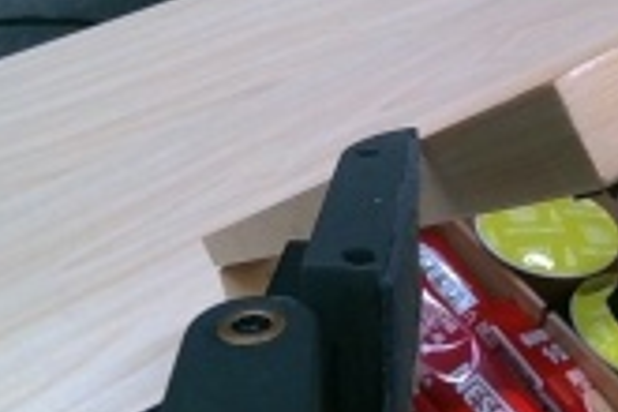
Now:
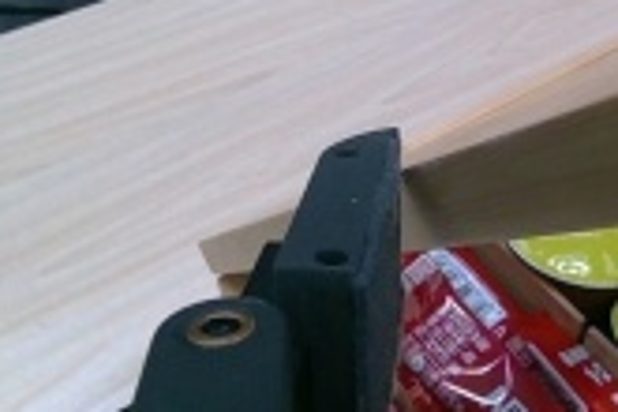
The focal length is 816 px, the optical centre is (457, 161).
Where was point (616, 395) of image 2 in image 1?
[570, 372]
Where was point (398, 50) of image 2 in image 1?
[396, 60]
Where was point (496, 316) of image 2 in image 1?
[467, 303]
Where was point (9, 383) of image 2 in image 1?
[36, 366]
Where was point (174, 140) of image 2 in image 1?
[186, 146]
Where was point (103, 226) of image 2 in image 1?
[120, 225]
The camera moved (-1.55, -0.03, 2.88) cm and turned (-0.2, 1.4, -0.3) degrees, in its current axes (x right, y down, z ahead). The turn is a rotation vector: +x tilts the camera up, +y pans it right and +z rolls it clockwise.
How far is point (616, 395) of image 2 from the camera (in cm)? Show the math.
Same point in image 1: (570, 372)
Lens distortion: small
With the camera's turn undone = (570, 372) rotated by (0.2, -1.4, 0.3) degrees = (549, 369)
Parallax in x = 549 - 616 = -67 px
Pixels from centre = 549 - 457 = 92 px
Depth = (focal length * move right - pixels from centre * move ahead) / parallax = (816 * (-1.55) - 92 * 2.88) / (-67) = (-1264.8 - 264.96) / (-67) = -1529.76 / (-67) = 22.8 cm
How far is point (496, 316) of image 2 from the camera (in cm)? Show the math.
Same point in image 1: (467, 303)
Lens distortion: small
With the camera's turn undone = (467, 303) rotated by (0.2, -1.4, 0.3) degrees = (446, 300)
Parallax in x = 446 - 496 = -50 px
Pixels from centre = 446 - 457 = -11 px
Depth = (focal length * move right - pixels from centre * move ahead) / parallax = (816 * (-1.55) - (-11) * 2.88) / (-50) = (-1264.8 - (-31.68)) / (-50) = -1233.12 / (-50) = 24.7 cm
